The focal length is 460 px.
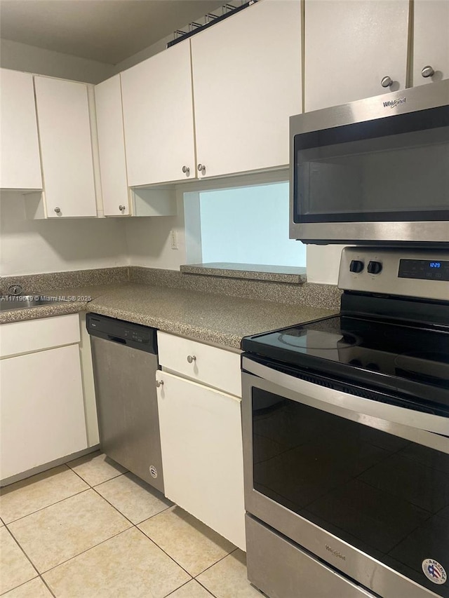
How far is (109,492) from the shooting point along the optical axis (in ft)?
7.22

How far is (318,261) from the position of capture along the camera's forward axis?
190 cm

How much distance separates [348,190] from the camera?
1369 mm

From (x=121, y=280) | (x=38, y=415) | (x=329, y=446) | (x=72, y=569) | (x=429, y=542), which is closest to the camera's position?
(x=429, y=542)

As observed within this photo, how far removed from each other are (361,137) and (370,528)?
106 centimetres

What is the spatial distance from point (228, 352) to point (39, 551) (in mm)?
1152

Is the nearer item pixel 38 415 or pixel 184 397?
pixel 184 397

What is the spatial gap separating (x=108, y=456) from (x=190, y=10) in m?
2.32

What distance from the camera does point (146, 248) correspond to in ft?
9.79

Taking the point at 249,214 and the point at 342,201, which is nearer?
the point at 342,201

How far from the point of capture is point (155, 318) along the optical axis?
185 cm

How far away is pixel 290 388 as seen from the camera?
4.24 ft

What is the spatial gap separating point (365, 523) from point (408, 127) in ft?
3.40

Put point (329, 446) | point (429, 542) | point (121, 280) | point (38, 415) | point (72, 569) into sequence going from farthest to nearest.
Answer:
point (121, 280) → point (38, 415) → point (72, 569) → point (329, 446) → point (429, 542)

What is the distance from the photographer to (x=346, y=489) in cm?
120

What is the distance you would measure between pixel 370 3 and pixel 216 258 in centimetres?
192

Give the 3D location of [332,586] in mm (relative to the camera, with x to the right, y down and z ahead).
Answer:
(301, 803, 1275)

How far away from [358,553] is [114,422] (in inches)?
55.8

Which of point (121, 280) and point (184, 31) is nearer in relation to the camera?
point (184, 31)

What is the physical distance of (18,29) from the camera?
2395mm

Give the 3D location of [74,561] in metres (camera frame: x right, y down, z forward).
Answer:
(-0.58, 1.01, 1.76)

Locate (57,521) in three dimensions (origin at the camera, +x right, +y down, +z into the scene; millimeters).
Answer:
(-734, 975, 2002)

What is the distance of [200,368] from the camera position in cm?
168
